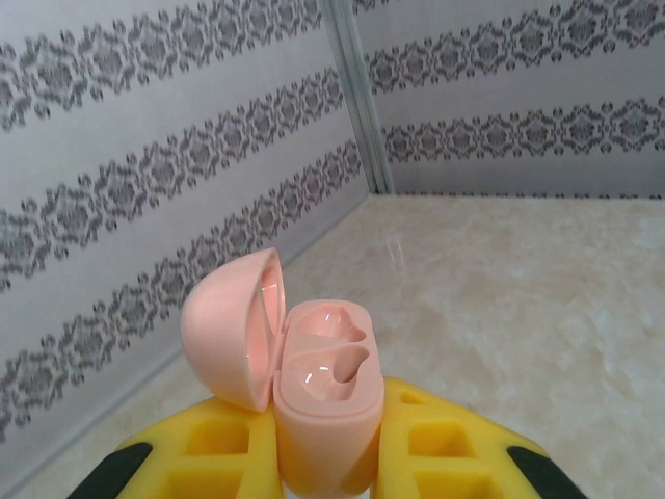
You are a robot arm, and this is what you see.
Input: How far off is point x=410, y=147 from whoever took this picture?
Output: Roughly 75.8 centimeters
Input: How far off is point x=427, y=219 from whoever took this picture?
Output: Roughly 63.1 centimeters
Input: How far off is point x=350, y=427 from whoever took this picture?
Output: Roughly 6.5 centimeters
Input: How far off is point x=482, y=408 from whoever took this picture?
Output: Roughly 32.8 centimeters
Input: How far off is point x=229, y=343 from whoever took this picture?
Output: Roughly 6.5 centimeters
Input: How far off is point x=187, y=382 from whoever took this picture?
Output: Roughly 46.7 centimeters
